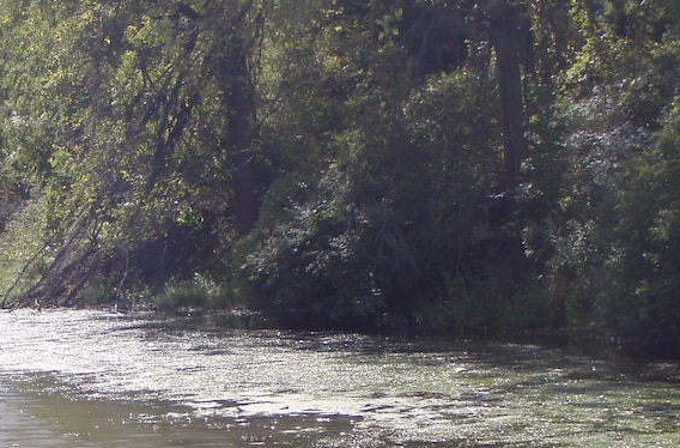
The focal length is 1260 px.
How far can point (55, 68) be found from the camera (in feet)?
78.2

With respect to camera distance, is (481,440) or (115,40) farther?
(115,40)

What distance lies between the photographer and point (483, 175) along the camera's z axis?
20185mm

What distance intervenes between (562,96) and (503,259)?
280cm

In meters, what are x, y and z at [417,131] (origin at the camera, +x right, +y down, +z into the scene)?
(1.25, -1.51, 20.45)

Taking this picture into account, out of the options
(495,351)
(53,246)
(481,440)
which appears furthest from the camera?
(53,246)

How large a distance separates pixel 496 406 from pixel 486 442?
64.7 inches

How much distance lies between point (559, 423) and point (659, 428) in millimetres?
848

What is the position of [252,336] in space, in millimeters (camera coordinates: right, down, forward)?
(-1322, 1685, 19367)

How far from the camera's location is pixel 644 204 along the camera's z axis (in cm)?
1463

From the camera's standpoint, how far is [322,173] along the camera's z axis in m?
22.2

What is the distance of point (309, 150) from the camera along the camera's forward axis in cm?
2276

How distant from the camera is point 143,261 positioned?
2614 cm

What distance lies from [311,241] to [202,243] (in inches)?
256

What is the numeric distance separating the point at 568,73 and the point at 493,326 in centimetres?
423

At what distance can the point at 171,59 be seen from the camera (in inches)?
869

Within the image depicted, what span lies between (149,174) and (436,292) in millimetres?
6221

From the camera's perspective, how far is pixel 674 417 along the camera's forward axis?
10.7 metres

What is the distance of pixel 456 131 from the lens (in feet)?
67.2

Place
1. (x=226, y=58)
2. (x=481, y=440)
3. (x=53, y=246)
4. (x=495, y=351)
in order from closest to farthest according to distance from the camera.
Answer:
(x=481, y=440)
(x=495, y=351)
(x=226, y=58)
(x=53, y=246)

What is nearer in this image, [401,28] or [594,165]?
[594,165]

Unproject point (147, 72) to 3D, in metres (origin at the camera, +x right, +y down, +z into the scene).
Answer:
(-3.48, -2.75, 23.05)

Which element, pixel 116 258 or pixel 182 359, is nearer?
pixel 182 359
